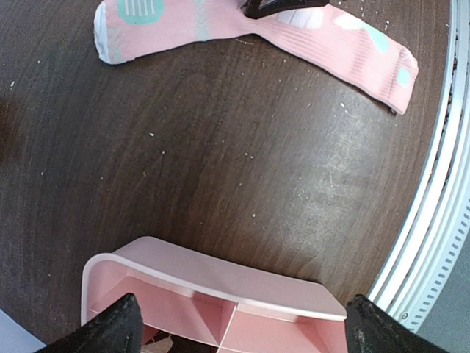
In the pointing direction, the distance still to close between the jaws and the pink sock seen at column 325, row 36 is 197 mm.
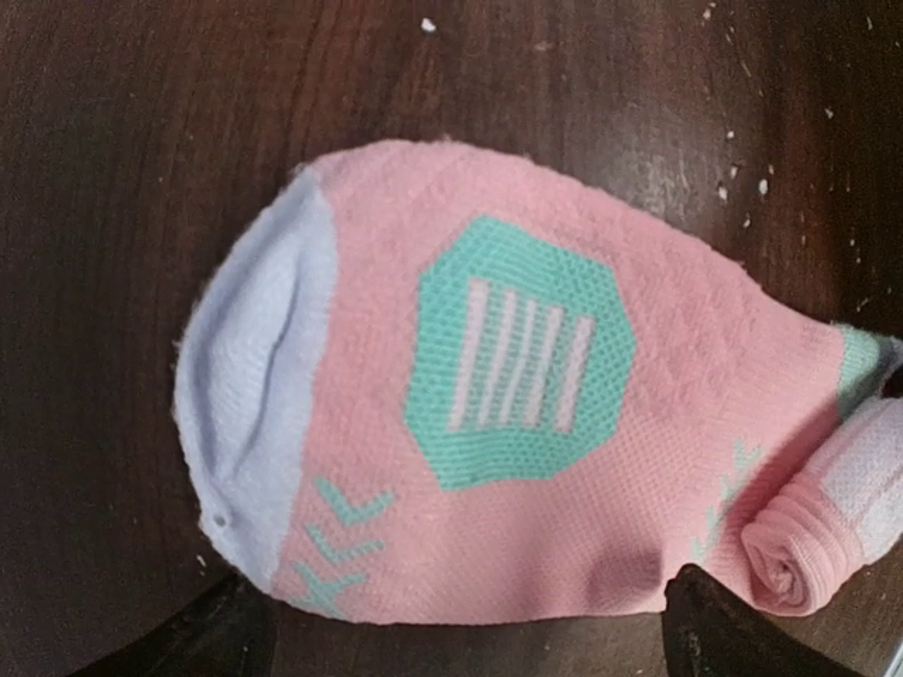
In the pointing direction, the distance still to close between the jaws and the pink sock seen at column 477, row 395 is 7 mm.
